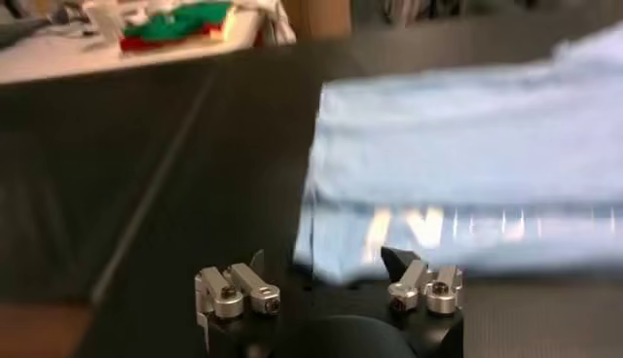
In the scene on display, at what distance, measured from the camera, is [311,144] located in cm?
38.1

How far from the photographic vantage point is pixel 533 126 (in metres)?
0.342

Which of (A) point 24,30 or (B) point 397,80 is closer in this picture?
(B) point 397,80

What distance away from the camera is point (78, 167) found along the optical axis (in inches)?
16.56

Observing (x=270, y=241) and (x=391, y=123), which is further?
(x=391, y=123)

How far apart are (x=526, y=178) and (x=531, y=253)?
0.081 meters

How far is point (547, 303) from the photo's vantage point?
220 mm

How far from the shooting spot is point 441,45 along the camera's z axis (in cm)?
50.8

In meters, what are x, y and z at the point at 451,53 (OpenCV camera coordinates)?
(0.212, -0.192, 0.484)

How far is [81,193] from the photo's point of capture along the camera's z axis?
38.3 cm

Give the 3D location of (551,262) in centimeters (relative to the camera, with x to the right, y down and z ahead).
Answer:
(18.0, 6.2, 23.8)

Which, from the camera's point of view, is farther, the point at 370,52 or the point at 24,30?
the point at 24,30

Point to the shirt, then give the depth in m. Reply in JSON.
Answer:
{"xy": [468, 146], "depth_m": 0.337}

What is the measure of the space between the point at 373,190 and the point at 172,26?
0.598m

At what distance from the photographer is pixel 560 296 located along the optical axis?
221 millimetres

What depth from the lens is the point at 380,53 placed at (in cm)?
51.6

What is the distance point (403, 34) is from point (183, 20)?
45.1 cm

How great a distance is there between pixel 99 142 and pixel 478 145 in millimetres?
494
